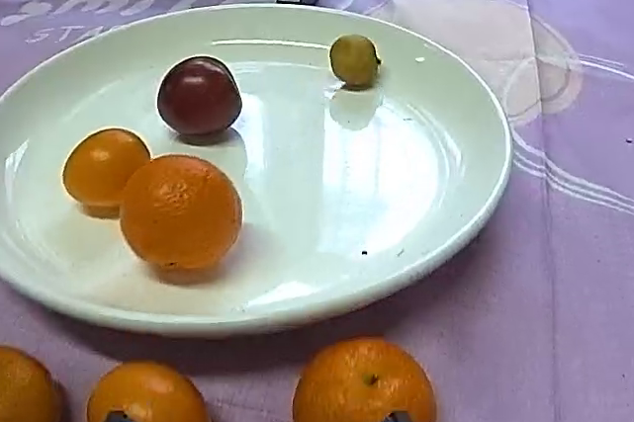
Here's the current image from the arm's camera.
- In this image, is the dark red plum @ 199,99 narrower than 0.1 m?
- yes
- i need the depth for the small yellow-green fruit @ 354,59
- 31.3 cm
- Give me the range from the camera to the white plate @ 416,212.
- 25.1 cm
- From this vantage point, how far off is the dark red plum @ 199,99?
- 28.0 cm
